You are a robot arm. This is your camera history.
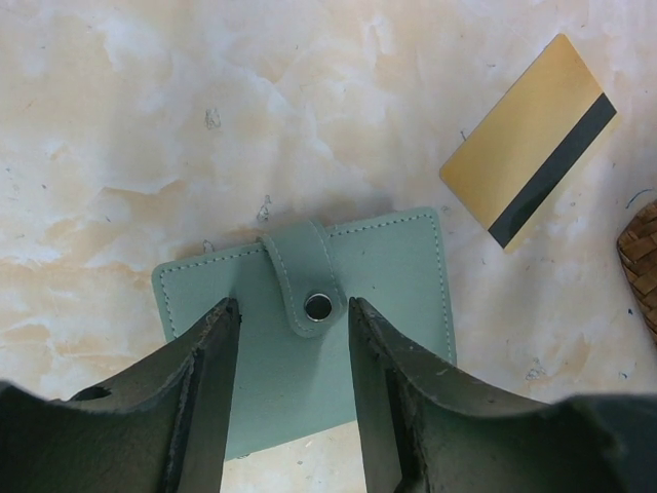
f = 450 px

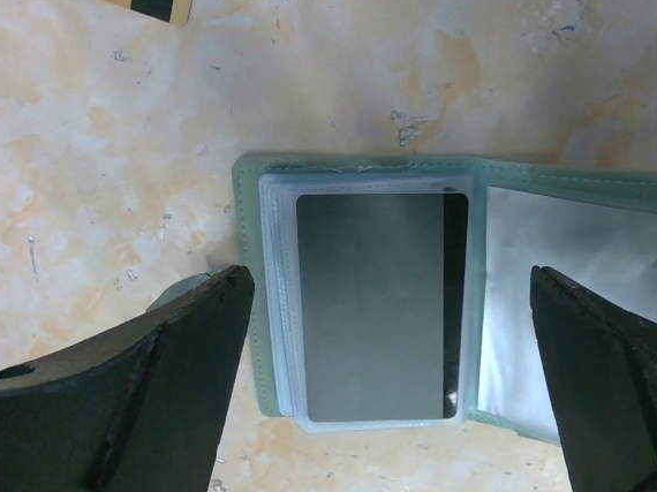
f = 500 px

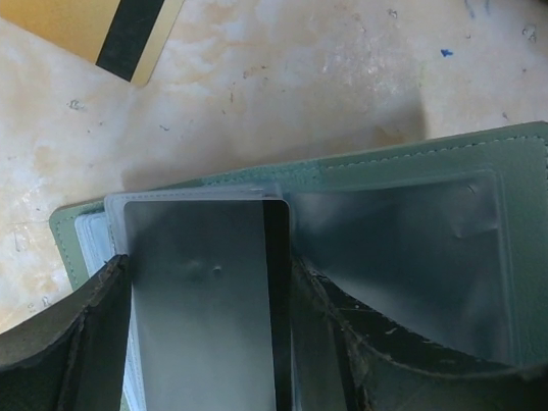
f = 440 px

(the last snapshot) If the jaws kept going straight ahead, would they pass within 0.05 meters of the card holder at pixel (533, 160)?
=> nope
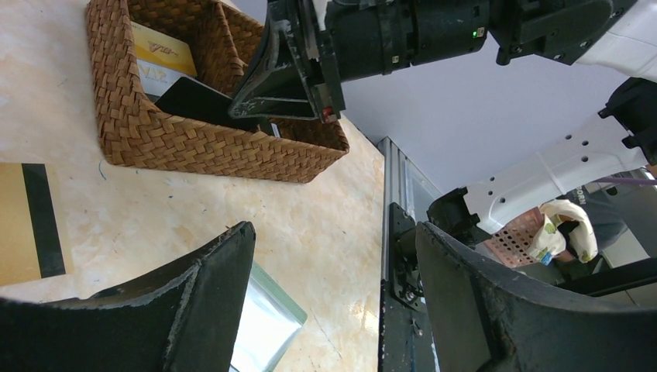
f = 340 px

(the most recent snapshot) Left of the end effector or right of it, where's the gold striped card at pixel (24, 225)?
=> That's left.
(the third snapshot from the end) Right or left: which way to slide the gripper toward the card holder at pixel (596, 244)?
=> Easy: right.
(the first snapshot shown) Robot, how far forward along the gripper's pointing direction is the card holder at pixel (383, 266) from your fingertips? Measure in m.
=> 0.018 meters more.
